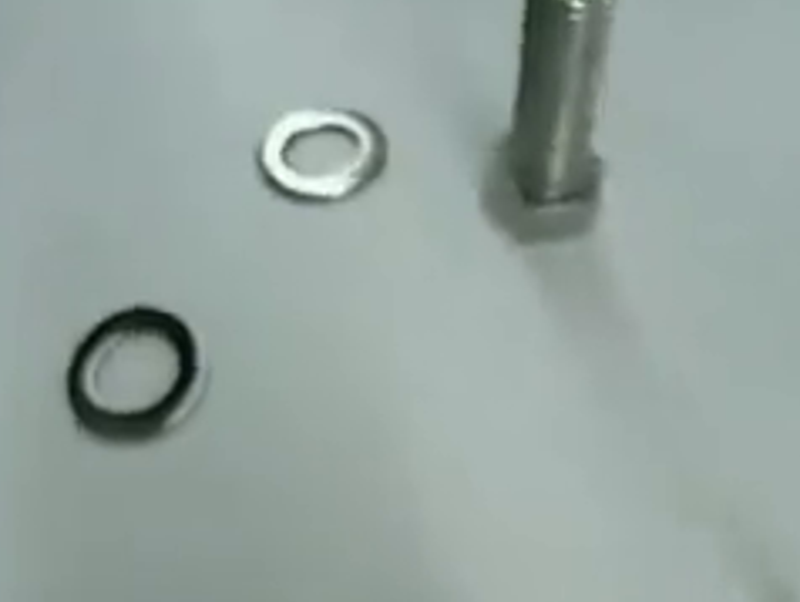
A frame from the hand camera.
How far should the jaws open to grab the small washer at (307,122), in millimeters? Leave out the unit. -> 36
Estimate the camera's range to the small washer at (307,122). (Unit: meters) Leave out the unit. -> 0.203
